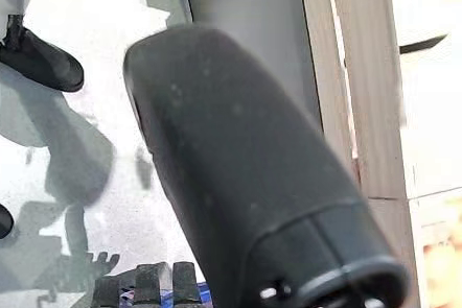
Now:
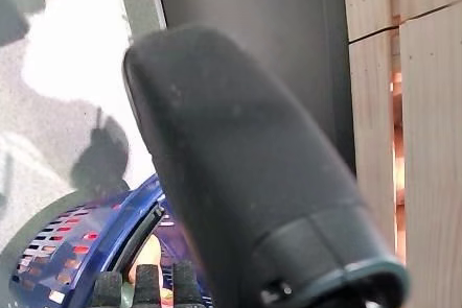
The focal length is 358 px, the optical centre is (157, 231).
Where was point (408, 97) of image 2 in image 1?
hidden
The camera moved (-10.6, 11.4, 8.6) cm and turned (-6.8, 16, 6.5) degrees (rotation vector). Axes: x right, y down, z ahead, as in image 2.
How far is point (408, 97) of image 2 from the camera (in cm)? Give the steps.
In image 1: hidden, so can't triangulate
Depth by eye ≈ 30.6 cm
